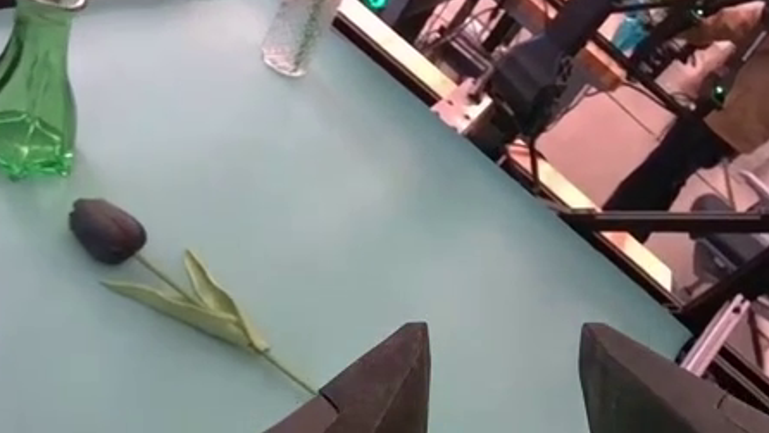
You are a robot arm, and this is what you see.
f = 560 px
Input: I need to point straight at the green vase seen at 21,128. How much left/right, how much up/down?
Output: 29.1 cm left; 1.1 cm up.
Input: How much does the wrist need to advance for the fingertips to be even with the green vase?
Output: 26.2 cm.
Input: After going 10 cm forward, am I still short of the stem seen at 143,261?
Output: Yes.
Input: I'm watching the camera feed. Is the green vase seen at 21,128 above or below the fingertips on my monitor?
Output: Above.
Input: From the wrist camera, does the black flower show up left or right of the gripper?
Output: Left.
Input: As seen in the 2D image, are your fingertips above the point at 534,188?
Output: No.
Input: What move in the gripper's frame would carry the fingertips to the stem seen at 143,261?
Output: 22.8 cm left; 7.9 cm down; 25.9 cm forward.
